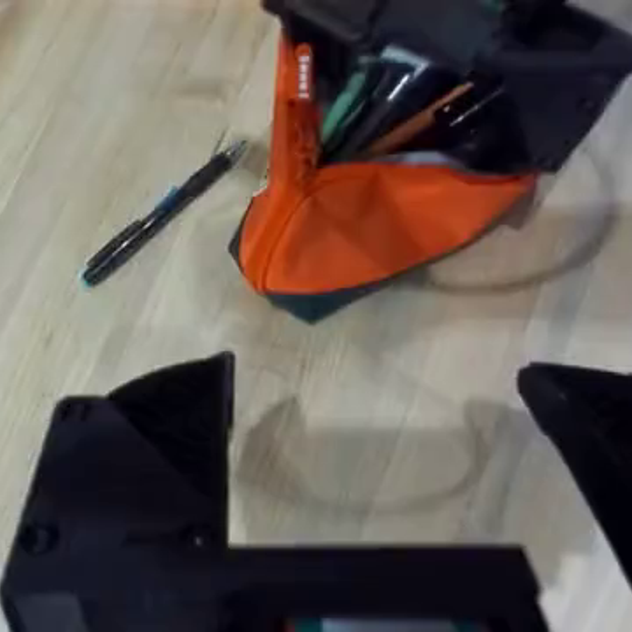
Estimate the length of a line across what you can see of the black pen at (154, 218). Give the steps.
Actual size: about 14.7 cm
Endpoints: (83, 281), (244, 140)
Apparent size = sqrt((244 - 83)^2 + (281 - 140)^2) = 214 px
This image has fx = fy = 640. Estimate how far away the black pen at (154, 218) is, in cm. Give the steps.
Distance = focal length * actual size / apparent size = 640 * 14.7 / 214 = 44.0 cm
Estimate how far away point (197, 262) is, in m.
0.43
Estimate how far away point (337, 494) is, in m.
0.37
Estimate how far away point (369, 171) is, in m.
0.33
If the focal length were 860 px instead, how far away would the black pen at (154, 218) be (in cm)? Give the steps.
Distance = focal length * actual size / apparent size = 860 * 14.7 / 214 = 59.1 cm
